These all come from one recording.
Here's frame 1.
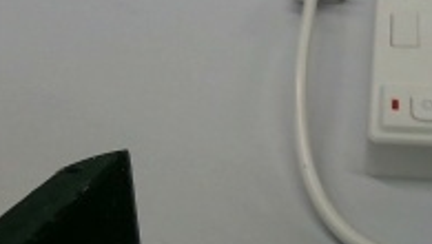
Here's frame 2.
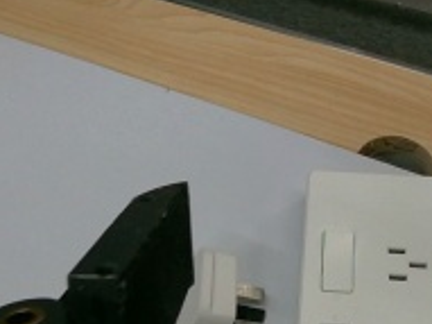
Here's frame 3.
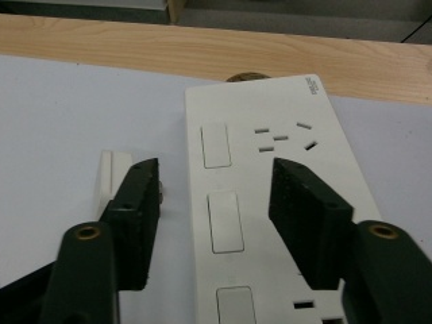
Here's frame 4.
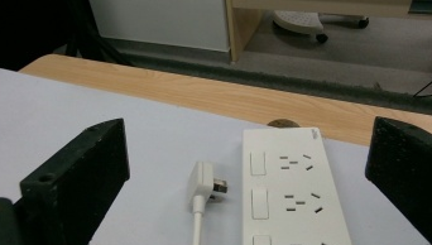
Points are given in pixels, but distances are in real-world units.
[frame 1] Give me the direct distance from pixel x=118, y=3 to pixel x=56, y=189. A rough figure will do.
That's roughly 29 cm.
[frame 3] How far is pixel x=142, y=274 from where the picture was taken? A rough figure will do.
Roughly 7 cm.
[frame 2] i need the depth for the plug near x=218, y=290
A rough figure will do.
Estimated at 20 cm.
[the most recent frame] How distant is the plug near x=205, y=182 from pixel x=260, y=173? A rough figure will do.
Looks like 5 cm.
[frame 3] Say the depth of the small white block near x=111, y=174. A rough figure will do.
14 cm from the camera.
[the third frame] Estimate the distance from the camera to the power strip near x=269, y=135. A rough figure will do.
Estimated at 16 cm.
